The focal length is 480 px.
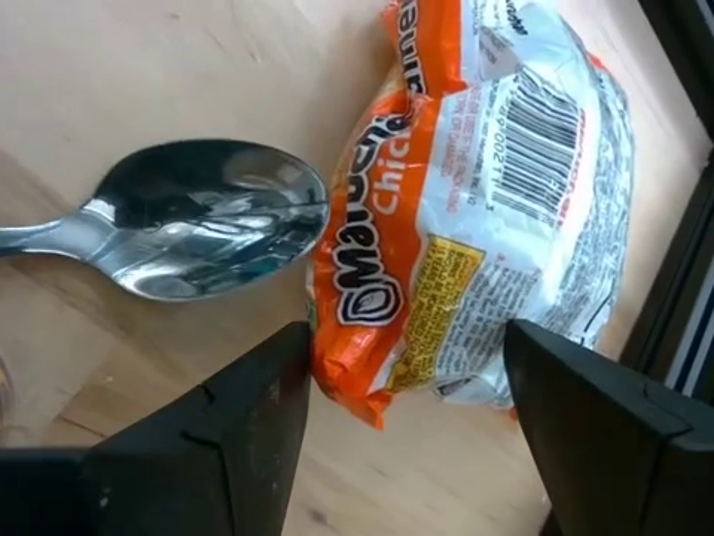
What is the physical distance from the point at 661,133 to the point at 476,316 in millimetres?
165

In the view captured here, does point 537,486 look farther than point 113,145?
Yes

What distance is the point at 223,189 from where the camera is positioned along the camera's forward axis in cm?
9.8

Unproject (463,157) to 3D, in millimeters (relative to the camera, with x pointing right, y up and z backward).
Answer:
(22, 23, -101)

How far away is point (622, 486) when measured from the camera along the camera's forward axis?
0.233ft

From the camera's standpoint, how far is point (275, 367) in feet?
0.273

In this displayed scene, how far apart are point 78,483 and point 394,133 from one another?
0.085 meters

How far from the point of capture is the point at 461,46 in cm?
10.6

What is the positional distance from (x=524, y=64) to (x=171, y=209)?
3.33 inches

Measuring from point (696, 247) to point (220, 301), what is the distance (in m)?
0.203

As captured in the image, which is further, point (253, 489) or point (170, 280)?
point (170, 280)

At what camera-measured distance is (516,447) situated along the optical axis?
6.46 inches

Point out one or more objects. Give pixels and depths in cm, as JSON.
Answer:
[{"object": "spoon", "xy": [183, 240], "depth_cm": 9.7}]

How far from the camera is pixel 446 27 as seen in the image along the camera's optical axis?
0.351 ft

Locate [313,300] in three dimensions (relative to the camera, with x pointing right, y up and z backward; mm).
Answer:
(-9, -7, -105)

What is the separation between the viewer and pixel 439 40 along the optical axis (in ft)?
0.349

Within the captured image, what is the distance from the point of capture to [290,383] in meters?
0.086

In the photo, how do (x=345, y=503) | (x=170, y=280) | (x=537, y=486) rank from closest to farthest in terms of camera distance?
(x=170, y=280) → (x=345, y=503) → (x=537, y=486)
